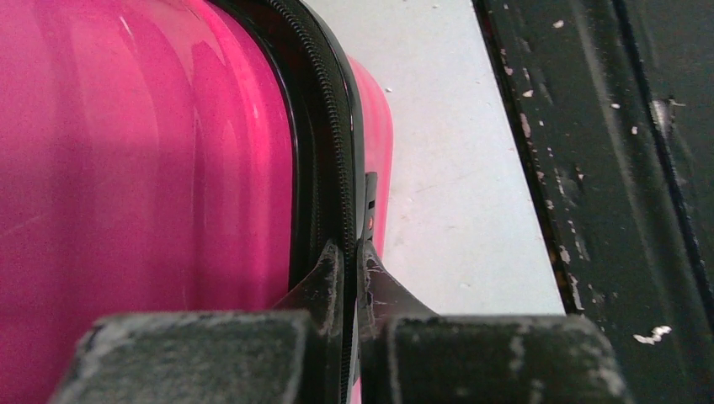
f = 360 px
### distance from camera to the surface at x=636, y=283? Measure in cm. Digits only.
19.7

### Camera-to-surface at x=358, y=130 range? Measure in cm. Digits only.
13.5

### need distance the surface at x=319, y=50 to the surface at x=506, y=53
Measure in cm. Digits only.
12.8

### Depth of the surface at x=506, y=53 from the viewer? Measure in cm. Digits only.
20.8

### Looking at this photo, what's the depth of the surface at x=506, y=259? Measure in cm. Digits only.
22.1

